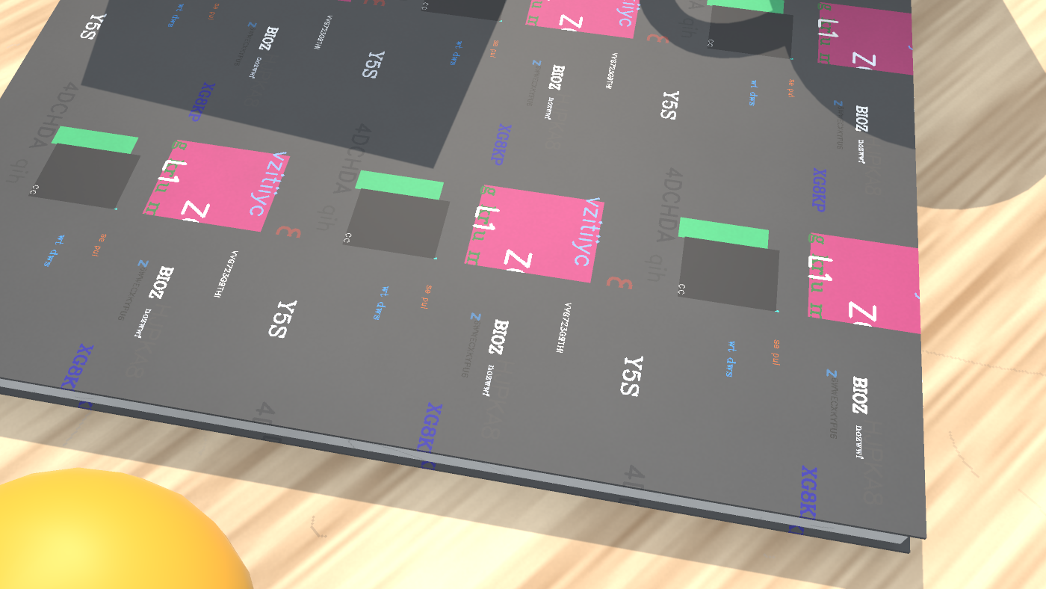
Query: Estimate the camera's range to the point at [757, 105]. Report lengths in mm.
Result: ~259 millimetres
Query: Estimate the camera's range to the point at [0, 482]. Report lengths in mm.
Result: ~217 millimetres
Query: Estimate the camera's range to the point at [782, 280]. Report lengths in mm.
Result: ~230 millimetres
Query: Estimate the camera's range to the point at [1014, 418]. Report lengths in mm.
Result: ~224 millimetres
Query: Estimate the camera's range to the point at [582, 184]. Report lengths in mm.
Result: ~245 millimetres
Query: Estimate the camera's range to the point at [584, 546]. Report lengths in mm.
Result: ~209 millimetres
